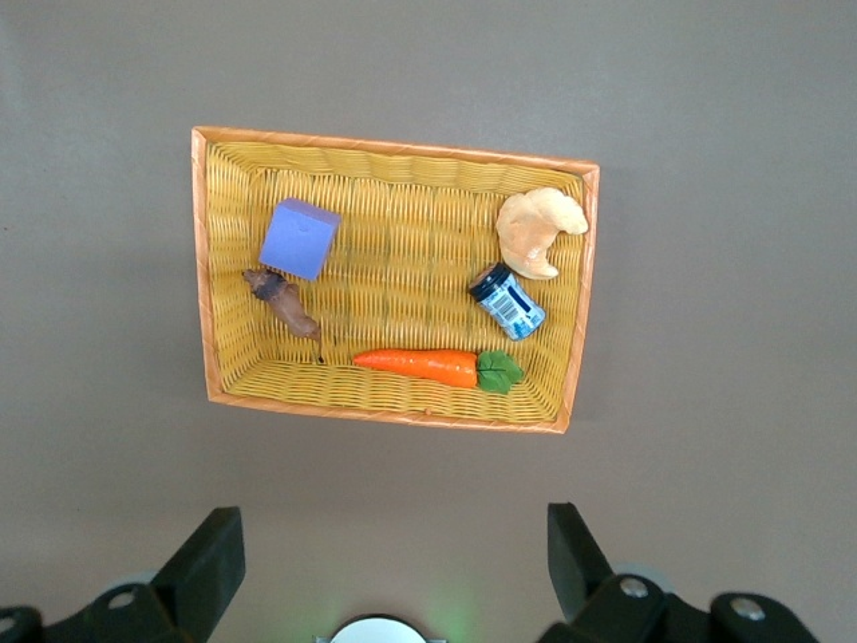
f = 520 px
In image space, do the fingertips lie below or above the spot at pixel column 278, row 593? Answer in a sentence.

In the picture, the fingertips are above the spot at pixel column 278, row 593.

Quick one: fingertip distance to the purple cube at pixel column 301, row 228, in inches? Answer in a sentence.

The purple cube at pixel column 301, row 228 lies roughly 15.5 inches from the fingertips.

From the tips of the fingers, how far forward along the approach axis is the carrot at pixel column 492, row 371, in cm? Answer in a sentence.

Along the tool axis, the carrot at pixel column 492, row 371 sits beyond the tool tip by 40.5 centimeters.

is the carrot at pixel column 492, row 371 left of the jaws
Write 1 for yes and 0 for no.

0

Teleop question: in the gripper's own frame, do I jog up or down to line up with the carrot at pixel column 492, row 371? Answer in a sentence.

To aim directly at the carrot at pixel column 492, row 371, the end effector must shift, in its own frame, down.

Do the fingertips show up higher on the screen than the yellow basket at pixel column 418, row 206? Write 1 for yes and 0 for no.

0.

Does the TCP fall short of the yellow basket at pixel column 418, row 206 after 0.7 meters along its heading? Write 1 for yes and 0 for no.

0

